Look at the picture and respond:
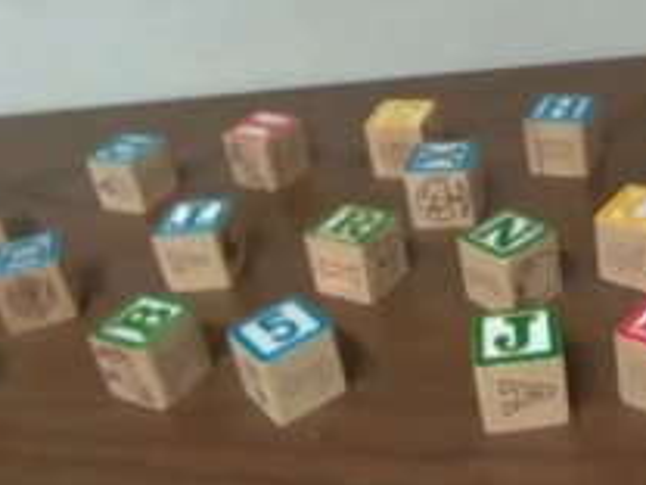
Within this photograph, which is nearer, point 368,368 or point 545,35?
point 368,368

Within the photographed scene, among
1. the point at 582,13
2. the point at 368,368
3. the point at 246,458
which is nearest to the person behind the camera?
the point at 246,458

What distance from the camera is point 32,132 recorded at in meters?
0.663

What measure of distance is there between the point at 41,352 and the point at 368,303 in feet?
0.462

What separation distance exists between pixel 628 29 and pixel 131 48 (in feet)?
1.003

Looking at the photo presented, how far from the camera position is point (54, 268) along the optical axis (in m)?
0.455

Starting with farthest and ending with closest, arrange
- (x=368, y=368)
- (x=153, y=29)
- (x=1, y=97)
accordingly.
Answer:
(x=1, y=97)
(x=153, y=29)
(x=368, y=368)

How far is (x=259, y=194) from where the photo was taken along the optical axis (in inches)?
20.82

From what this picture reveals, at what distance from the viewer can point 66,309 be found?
466mm

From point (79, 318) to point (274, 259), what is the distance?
0.088m

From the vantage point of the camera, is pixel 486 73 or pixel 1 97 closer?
pixel 486 73

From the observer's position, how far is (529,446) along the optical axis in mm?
334

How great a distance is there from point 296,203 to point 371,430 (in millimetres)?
175

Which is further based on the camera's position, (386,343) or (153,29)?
(153,29)

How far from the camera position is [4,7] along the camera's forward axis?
65.4 centimetres

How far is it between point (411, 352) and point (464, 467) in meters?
0.068

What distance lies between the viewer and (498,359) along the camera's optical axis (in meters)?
0.329

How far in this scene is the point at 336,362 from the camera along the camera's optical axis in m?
0.374

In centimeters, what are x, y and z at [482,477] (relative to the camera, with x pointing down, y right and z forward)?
(7.7, 5.3, 32.9)

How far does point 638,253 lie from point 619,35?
0.236 meters

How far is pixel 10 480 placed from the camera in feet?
1.263

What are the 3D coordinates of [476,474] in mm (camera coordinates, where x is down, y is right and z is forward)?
(76, 51, 329)

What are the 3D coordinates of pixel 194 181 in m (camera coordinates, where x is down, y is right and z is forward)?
(-0.032, -0.066, 0.556)
